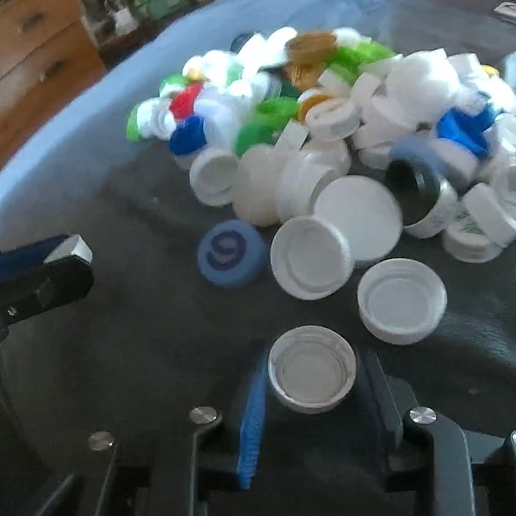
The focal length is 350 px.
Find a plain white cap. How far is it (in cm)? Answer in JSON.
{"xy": [312, 369], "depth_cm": 10.7}
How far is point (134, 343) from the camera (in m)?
0.140
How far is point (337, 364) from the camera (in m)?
0.106
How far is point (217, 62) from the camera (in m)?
0.246
